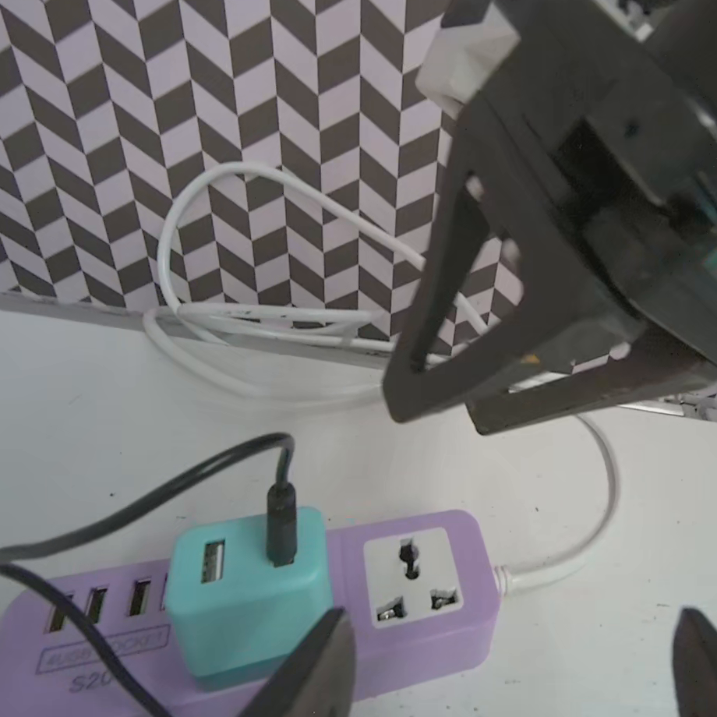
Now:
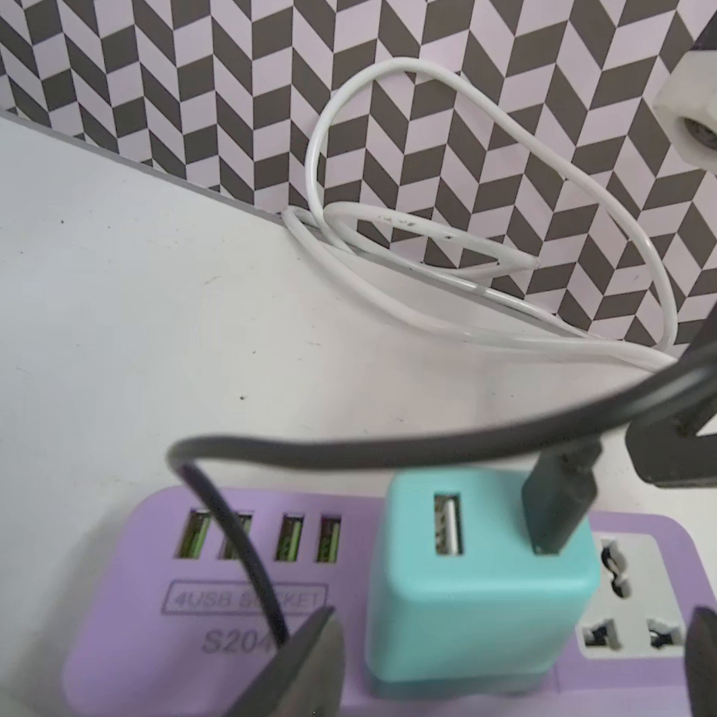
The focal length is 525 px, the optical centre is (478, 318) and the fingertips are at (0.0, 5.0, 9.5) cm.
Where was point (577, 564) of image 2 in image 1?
[307, 565]
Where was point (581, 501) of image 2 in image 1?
[286, 526]
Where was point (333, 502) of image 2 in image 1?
[163, 564]
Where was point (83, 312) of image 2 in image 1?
out of view
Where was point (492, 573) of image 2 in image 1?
[244, 587]
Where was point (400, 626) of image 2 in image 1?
[186, 638]
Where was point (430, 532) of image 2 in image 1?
[199, 570]
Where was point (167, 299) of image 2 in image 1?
[37, 423]
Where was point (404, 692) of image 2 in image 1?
[227, 682]
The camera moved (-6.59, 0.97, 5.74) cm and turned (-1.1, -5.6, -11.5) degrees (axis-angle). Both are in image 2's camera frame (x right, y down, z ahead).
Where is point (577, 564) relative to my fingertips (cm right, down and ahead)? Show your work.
In image 1: (307, 565)
Lens distortion: small
Corrected for the turn = (307, 565) rotated by (1.1, 5.6, 11.5) degrees = (320, 513)
Disparity in x = 320 - 577 = -257 px
Pixels from centre = 320 - 478 = -158 px
Depth = (focal length * move right - pixels from centre * move ahead) / disparity = (525 * (-6.59) - (-158) * 5.74) / (-257) = (-3459.75 - (-906.92)) / (-257) = -2552.83 / (-257) = 9.9 cm
Right of the camera ~ 1.9 cm
Down from the camera ~ 4.3 cm
Offset = (right, down, depth) - fingertips = (1.9, 4.3, 9.9) - (0.0, 5.0, 9.5) = (1.9, -0.7, 0.4) cm
Between the fingers? maybe
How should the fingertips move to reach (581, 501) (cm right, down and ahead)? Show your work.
In image 1: (286, 526)
Lens distortion: small
Corrected for the turn = (286, 526) rotated by (1.1, 5.6, 11.5) degrees = (308, 472)
Disparity in x = 308 - 581 = -273 px
Pixels from centre = 308 - 478 = -170 px
Depth = (focal length * move right - pixels from centre * move ahead) / disparity = (525 * (-6.59) - (-170) * 5.74) / (-273) = (-3459.75 - (-975.8)) / (-273) = -2483.95 / (-273) = 9.1 cm
Right of the camera ~ 1.8 cm
Down from the camera ~ 3.0 cm
Offset = (right, down, depth) - fingertips = (1.8, 3.0, 9.1) - (0.0, 5.0, 9.5) = (1.8, -2.0, -0.4) cm
Between the fingers? no
